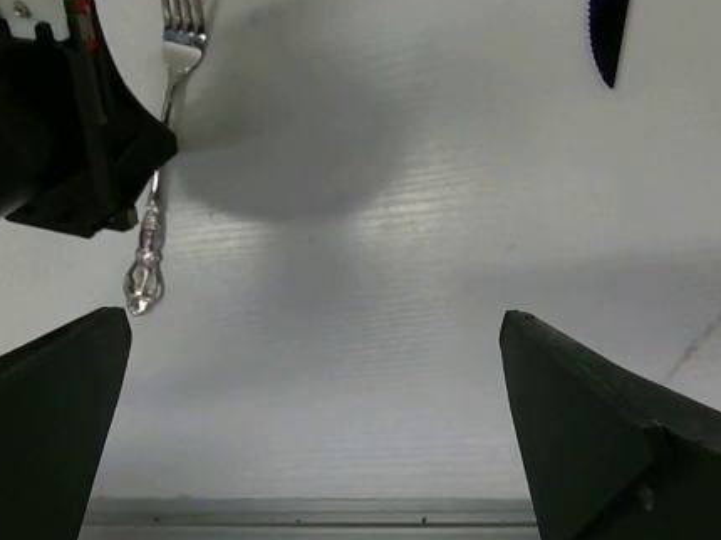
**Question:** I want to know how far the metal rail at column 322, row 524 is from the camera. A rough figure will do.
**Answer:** Roughly 36 centimetres from the viewpoint.

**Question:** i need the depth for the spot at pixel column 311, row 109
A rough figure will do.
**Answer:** It's 33 centimetres away.

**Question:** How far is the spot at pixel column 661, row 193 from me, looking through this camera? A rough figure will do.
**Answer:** It's 28 centimetres away.

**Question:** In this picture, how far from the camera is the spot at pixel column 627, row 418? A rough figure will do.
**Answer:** Close to 9 centimetres.

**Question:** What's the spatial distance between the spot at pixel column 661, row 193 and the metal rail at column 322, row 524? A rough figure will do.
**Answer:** About 24 centimetres.

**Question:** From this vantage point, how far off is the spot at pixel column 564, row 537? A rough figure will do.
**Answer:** The depth is 11 centimetres.

